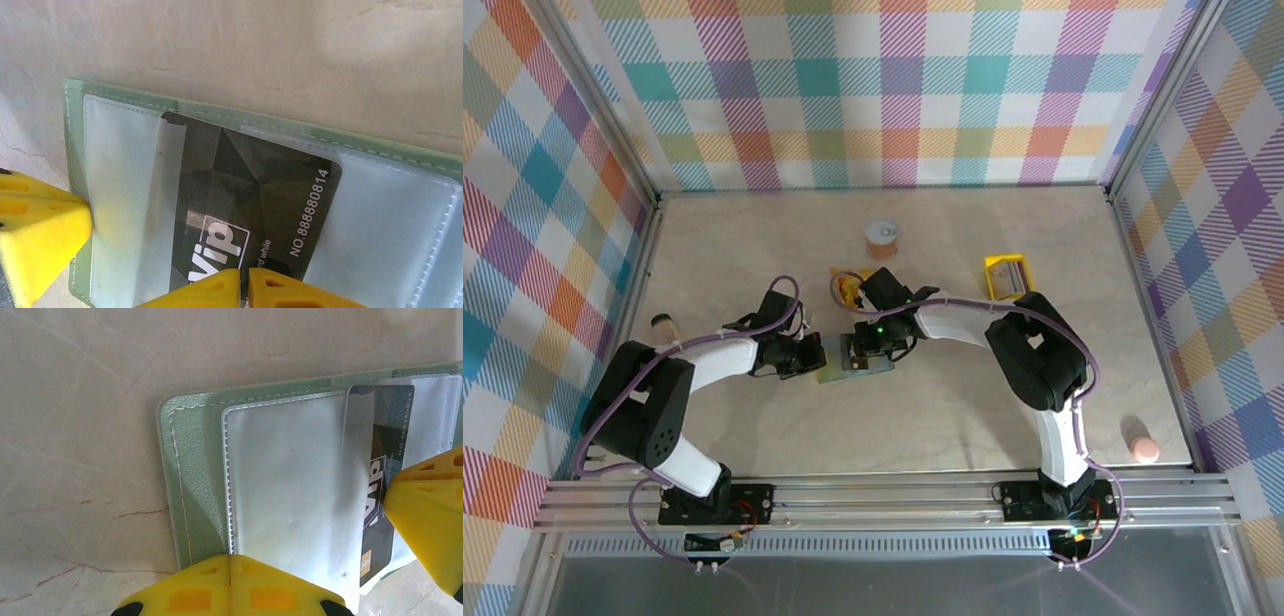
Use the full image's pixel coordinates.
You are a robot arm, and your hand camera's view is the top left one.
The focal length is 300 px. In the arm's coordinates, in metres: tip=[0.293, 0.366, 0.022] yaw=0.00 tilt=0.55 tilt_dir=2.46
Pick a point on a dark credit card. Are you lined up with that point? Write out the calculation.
Dark credit card: pixel (251, 186)
Going straight down, the gripper lands at: (247, 281)
Offset right in the picture ≈ 0.002 m
Offset up in the picture ≈ 0.031 m
Picture right, in the arm's axes = (cos(yaw), sin(yaw)) = (cos(0.00), sin(0.00)) = (1.000, 0.000)
Picture up, in the arm's axes = (-sin(yaw), cos(yaw)) = (0.000, 1.000)
Move = offset right × picture right + offset up × picture up = 0.002 × (1.000, 0.000) + 0.031 × (0.000, 1.000) = (0.002, 0.031) m
Target = tip + move = (0.293, 0.366) + (0.002, 0.031) = (0.295, 0.397) m
Length of the move = √(0.002² + 0.031²) = 0.031 m
Lined up (within 0.02 m)? 0.031 ≥ 0.02, so no
